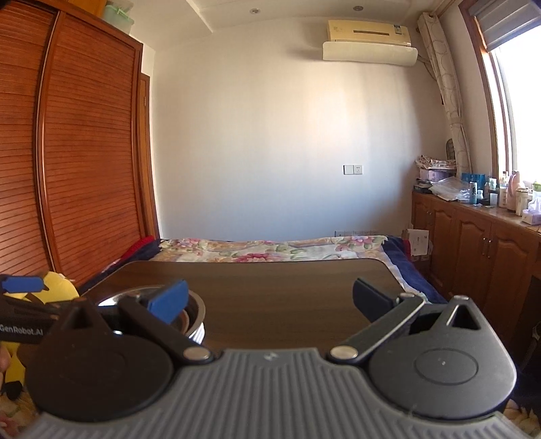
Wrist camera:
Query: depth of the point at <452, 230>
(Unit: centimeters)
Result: ~130.5 centimeters.
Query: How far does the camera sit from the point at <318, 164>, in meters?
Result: ~2.009 meters.
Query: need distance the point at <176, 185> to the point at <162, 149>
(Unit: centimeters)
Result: ~37.9 centimeters.
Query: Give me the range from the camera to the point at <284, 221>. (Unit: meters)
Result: ~2.146 meters.
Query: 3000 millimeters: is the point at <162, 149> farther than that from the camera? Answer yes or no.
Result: No.
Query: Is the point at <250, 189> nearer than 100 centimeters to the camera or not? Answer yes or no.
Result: No.
